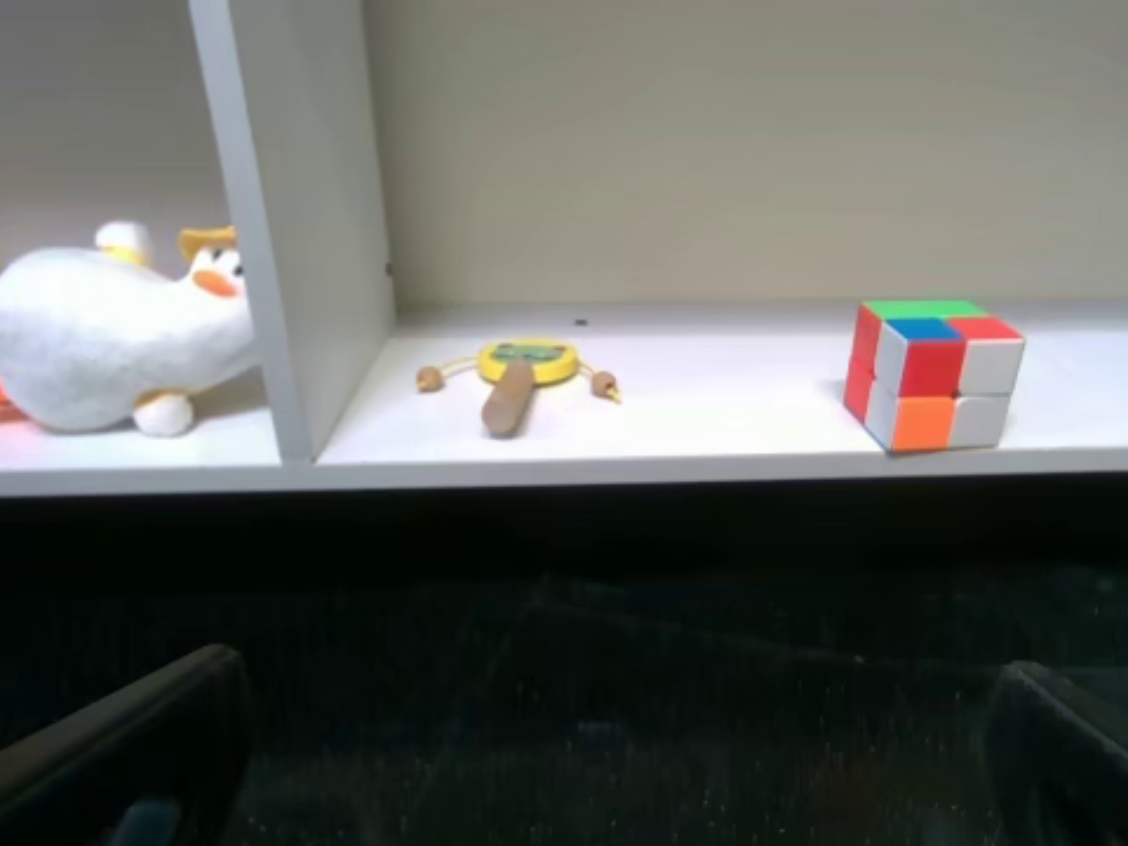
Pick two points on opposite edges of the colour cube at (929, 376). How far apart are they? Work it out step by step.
Physical span ≈ 6.6 cm
Edges: (849, 376), (1016, 376)
Apparent span = 1016 − 849 = 167 px
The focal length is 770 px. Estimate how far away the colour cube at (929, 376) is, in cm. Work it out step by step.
Distance from the camera = focal length × physical span ÷ apparent span = 770 × 6.6 ÷ 167 = 30.4 cm
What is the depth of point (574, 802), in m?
0.26
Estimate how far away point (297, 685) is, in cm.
30.8
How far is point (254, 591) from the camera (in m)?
0.35
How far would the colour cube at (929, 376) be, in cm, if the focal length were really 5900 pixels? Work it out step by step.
Distance from the camera = focal length × physical span ÷ apparent span = 5900 × 6.6 ÷ 167 = 233.2 cm
